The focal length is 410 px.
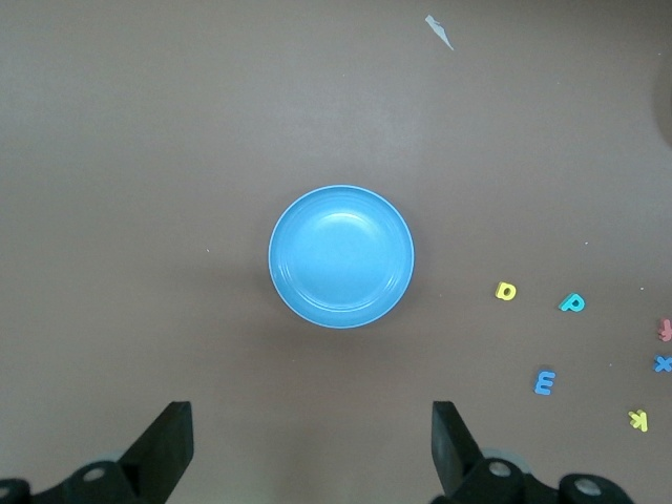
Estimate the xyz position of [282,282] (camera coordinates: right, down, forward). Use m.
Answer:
(-0.078, 0.036, 0.563)

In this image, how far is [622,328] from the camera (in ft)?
1.960

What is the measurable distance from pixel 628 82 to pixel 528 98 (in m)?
0.135

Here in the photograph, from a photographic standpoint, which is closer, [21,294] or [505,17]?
[505,17]

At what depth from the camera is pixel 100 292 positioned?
58.2 centimetres

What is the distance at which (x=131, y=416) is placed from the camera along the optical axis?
613 millimetres

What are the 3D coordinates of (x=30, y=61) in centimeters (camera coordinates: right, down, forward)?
(-40.6, -25.7, 53.2)

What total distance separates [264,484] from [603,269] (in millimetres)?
605

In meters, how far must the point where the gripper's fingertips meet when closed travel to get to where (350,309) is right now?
0.412

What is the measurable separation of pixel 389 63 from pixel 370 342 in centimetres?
38.7

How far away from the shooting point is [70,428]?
615mm

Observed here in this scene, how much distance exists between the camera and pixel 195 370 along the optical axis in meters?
0.602

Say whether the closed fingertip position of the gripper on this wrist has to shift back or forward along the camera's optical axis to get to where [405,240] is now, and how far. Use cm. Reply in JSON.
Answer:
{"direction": "forward", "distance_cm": 38.9}

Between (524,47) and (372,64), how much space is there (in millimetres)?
203

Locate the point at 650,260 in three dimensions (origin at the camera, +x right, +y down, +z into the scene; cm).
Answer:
(44.9, 0.6, 58.1)

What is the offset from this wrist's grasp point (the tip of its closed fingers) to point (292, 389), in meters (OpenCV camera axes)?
(-0.060, 0.136, 0.444)

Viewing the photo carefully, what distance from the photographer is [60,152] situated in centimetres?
55.1

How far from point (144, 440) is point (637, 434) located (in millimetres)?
758

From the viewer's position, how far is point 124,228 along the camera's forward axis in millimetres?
568

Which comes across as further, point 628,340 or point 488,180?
point 628,340

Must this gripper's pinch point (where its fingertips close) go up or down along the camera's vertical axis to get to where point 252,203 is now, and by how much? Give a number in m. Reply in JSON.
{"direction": "up", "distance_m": 0.136}

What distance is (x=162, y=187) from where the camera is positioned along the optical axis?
1.836 ft

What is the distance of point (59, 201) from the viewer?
0.561m

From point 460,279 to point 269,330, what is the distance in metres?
0.286

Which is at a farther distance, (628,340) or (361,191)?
(628,340)
